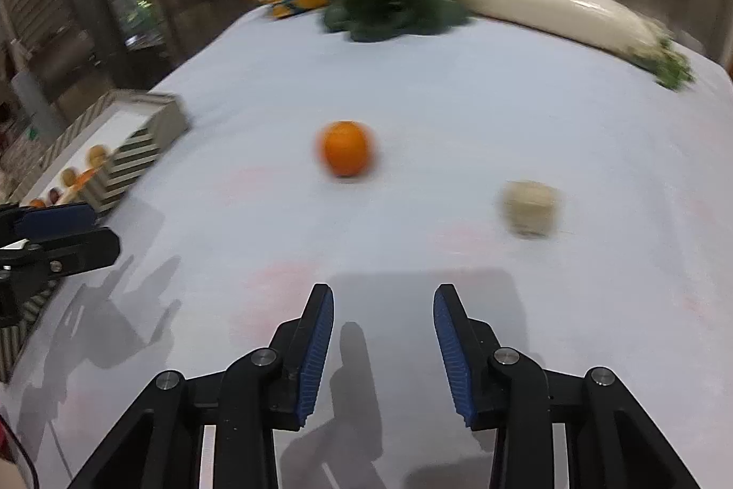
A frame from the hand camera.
Q1. Pick the farther one: the orange @ <344, 149> or the beige round chunk @ <530, 204>.
1) the orange 2) the beige round chunk
A1. 1)

Q2. Test: the orange @ <344, 149> width greater than 1 centimeter?
1) Yes 2) No
A2. 1)

